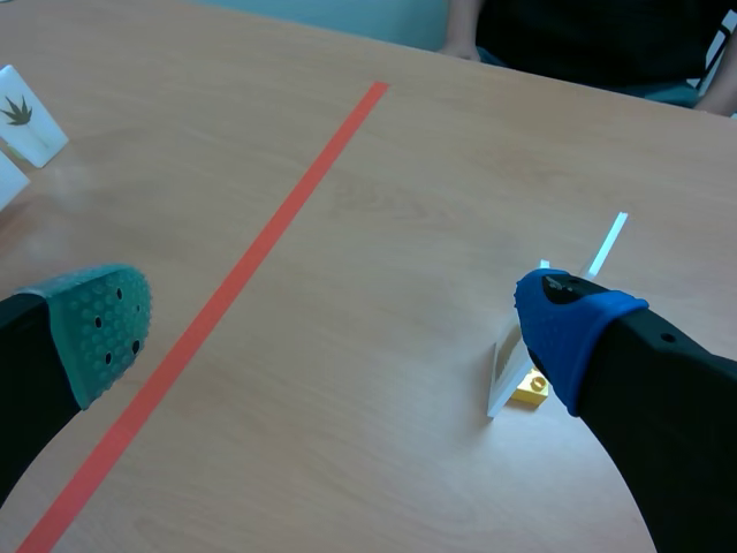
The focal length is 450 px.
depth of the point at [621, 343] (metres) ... 0.080
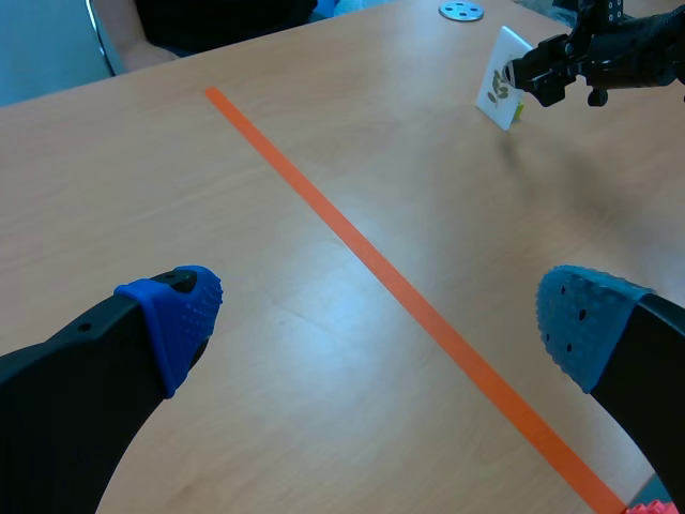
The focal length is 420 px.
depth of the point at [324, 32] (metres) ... 0.639
